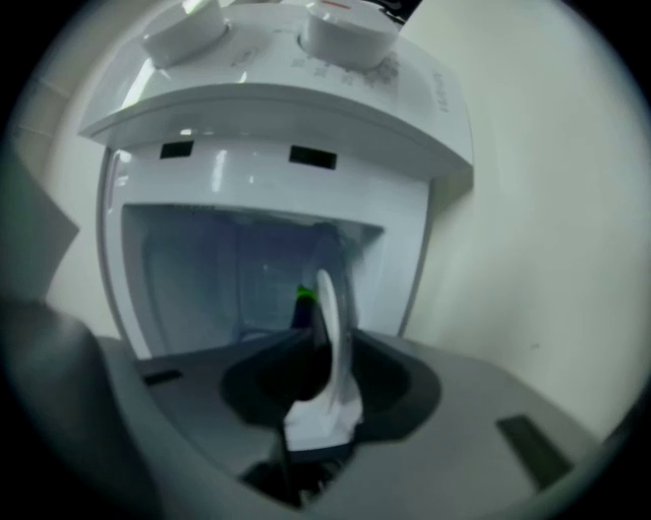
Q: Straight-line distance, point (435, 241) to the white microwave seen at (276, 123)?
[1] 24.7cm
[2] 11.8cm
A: [2] 11.8cm
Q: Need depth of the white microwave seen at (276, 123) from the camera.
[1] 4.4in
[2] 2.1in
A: [2] 2.1in
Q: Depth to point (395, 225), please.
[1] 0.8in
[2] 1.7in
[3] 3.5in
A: [3] 3.5in
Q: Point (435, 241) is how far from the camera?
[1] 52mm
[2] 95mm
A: [2] 95mm
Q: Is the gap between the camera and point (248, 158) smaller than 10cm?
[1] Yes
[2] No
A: [1] Yes
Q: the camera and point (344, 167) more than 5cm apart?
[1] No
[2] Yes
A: [2] Yes
